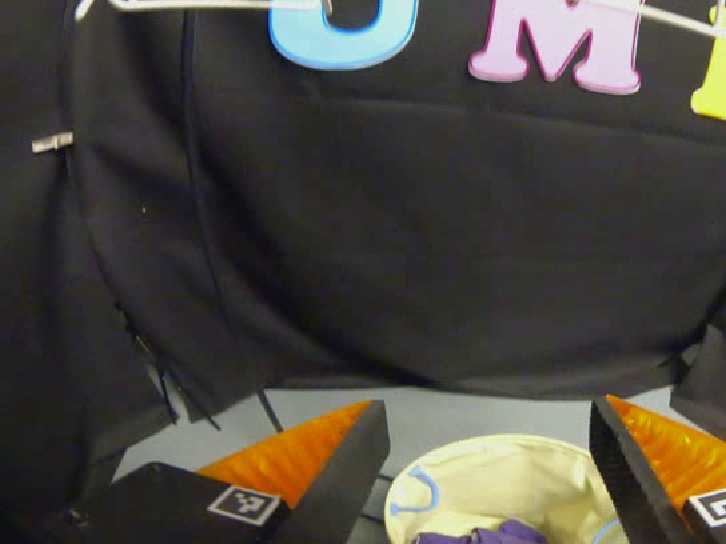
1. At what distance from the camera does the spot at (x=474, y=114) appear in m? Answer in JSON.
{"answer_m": 0.694}
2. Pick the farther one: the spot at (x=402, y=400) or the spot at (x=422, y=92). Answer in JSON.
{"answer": "spot at (x=402, y=400)"}
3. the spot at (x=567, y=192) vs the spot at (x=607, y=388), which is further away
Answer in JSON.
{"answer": "spot at (x=607, y=388)"}
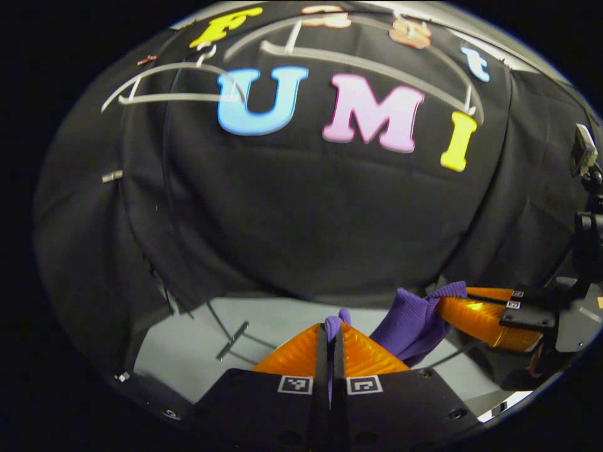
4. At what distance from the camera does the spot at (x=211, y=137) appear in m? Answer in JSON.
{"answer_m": 0.601}
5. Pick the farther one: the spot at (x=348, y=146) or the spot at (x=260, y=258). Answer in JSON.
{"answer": "spot at (x=260, y=258)"}
